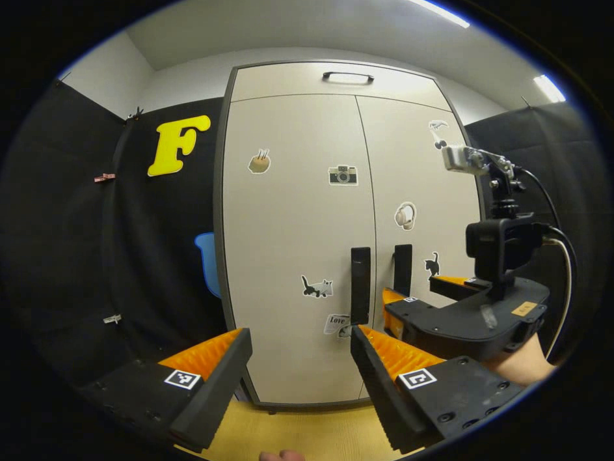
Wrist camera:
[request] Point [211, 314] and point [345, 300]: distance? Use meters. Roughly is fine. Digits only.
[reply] 0.64
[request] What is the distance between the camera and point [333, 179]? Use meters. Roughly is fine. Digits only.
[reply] 0.34
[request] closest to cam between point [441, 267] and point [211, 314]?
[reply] point [441, 267]
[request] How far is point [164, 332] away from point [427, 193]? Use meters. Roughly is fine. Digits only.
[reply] 1.13
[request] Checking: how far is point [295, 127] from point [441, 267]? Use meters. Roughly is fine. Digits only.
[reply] 0.41
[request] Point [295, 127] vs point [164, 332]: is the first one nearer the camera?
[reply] Yes.
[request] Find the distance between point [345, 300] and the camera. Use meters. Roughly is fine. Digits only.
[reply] 0.34
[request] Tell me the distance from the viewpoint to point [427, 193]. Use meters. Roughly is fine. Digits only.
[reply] 0.34
